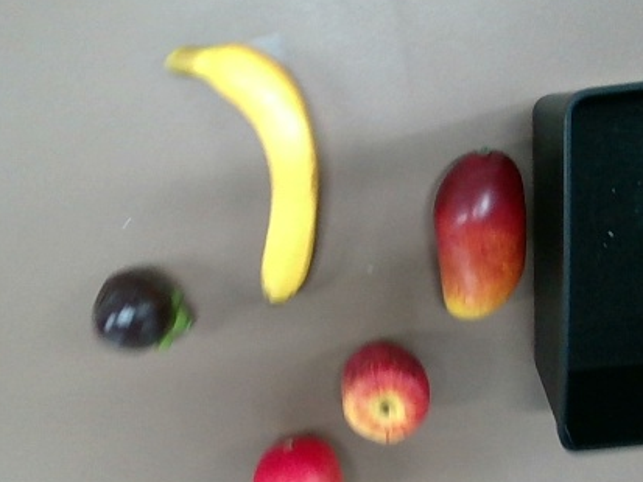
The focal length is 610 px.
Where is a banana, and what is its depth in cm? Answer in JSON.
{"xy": [249, 78], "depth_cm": 39.1}
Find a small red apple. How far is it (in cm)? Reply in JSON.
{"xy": [298, 475], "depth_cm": 48.2}
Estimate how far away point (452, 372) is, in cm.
50.7
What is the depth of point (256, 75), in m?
0.391
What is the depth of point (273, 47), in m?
0.414
